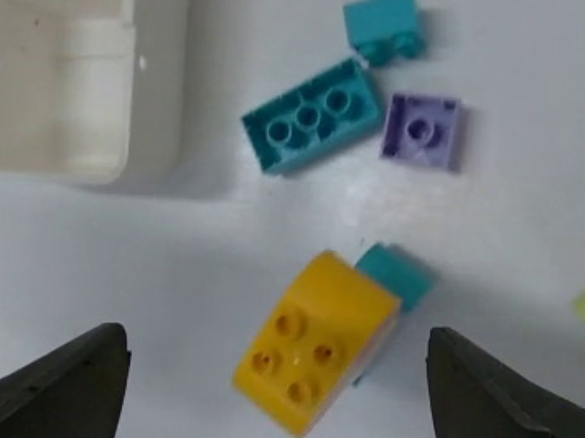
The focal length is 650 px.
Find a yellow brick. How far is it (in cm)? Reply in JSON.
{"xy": [312, 346], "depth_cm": 21.3}
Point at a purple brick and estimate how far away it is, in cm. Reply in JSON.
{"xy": [425, 124], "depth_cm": 29.6}
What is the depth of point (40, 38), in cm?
36.2
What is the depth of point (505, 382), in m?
0.107
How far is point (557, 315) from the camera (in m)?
0.295
